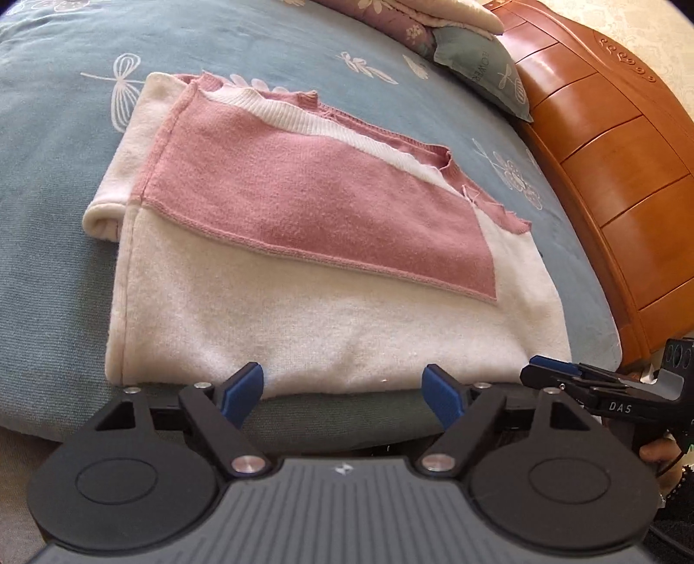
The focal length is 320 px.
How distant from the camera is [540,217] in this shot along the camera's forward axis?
1.828 ft

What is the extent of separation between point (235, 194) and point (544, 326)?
0.322 metres

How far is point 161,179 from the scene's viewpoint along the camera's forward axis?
147 millimetres

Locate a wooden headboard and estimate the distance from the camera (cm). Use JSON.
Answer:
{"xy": [607, 165], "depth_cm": 65.9}

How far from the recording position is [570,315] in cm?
42.3

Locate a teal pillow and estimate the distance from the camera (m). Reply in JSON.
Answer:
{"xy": [482, 65], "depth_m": 0.731}

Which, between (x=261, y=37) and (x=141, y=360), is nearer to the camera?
(x=141, y=360)

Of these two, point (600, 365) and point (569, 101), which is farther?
point (569, 101)

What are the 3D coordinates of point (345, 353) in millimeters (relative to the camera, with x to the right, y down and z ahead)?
(1, 32, 171)

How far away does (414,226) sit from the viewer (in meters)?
0.243

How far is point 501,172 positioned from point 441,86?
0.316 meters

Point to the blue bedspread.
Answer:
[52,182]

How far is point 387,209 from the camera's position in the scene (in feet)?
0.763

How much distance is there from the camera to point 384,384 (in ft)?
0.588

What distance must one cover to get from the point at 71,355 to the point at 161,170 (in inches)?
4.24

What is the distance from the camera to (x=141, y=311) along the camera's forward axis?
0.118m

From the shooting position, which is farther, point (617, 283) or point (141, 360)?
point (617, 283)

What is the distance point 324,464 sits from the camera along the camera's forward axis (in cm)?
6.0

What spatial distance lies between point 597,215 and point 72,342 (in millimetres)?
1064

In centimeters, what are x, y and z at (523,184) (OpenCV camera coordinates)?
(39.9, -24.3, 61.0)
